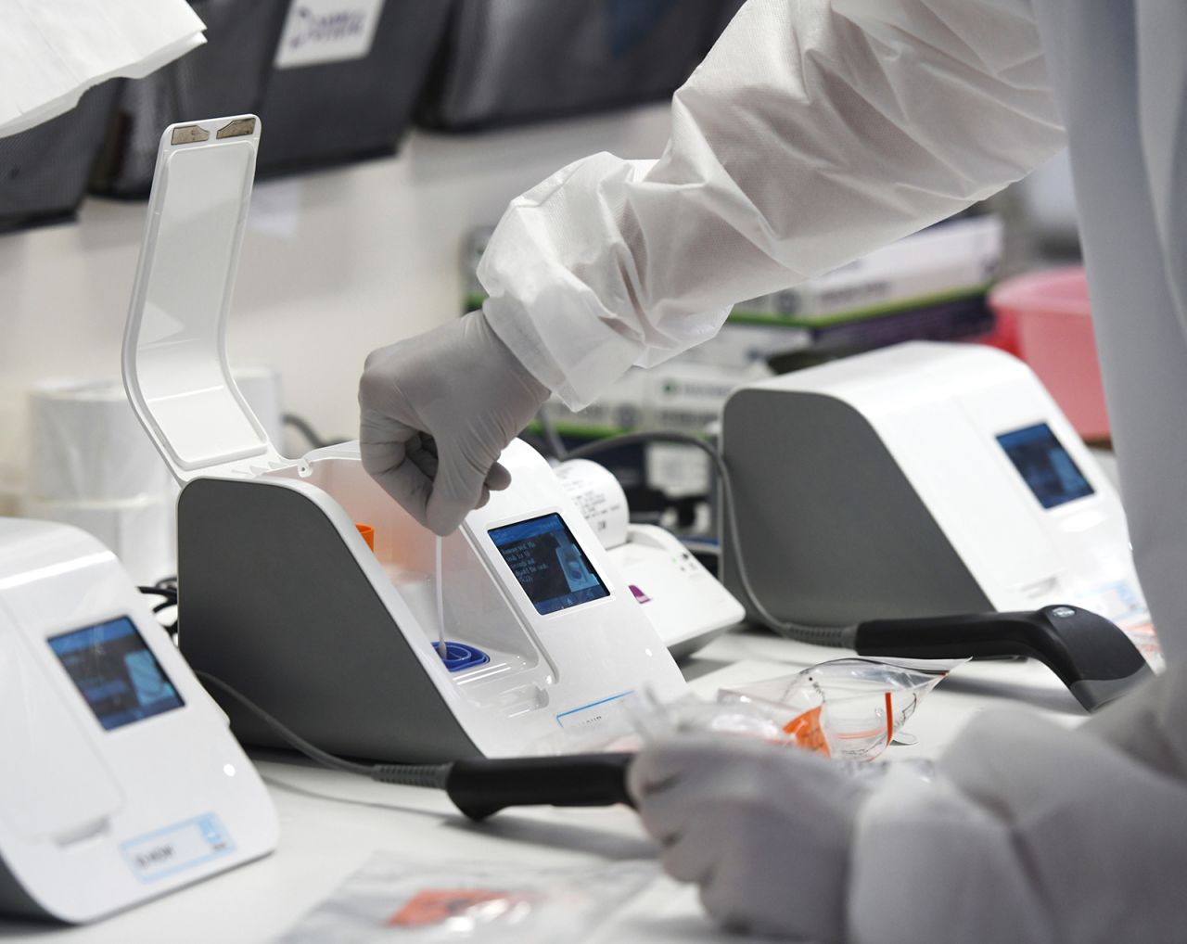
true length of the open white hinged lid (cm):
18.6
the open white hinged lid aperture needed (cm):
4.8
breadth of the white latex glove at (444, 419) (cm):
10.5
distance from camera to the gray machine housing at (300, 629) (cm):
114.5
